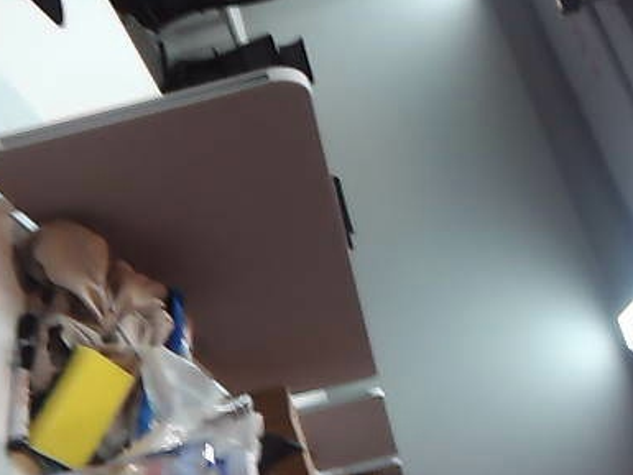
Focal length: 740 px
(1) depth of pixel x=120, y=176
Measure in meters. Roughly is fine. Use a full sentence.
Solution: The camera sees pixel x=120, y=176 at a depth of 0.75 m.
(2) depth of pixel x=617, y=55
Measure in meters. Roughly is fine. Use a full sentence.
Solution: The camera sees pixel x=617, y=55 at a depth of 4.54 m.
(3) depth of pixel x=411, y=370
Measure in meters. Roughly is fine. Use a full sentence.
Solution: The camera sees pixel x=411, y=370 at a depth of 4.90 m.
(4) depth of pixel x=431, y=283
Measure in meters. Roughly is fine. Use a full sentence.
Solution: The camera sees pixel x=431, y=283 at a depth of 5.07 m.
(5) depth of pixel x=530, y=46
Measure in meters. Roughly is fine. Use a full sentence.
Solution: The camera sees pixel x=530, y=46 at a depth of 5.62 m.
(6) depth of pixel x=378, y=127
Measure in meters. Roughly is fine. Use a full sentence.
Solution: The camera sees pixel x=378, y=127 at a depth of 5.52 m.
